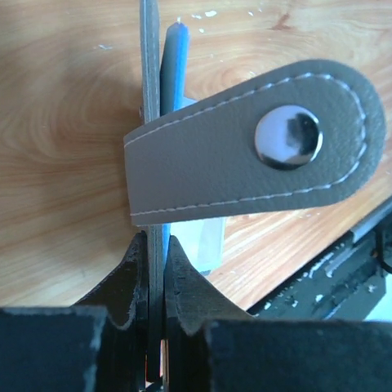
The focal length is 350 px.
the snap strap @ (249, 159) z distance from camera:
64 mm.
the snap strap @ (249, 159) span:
52 mm.
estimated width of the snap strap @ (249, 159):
23 mm.
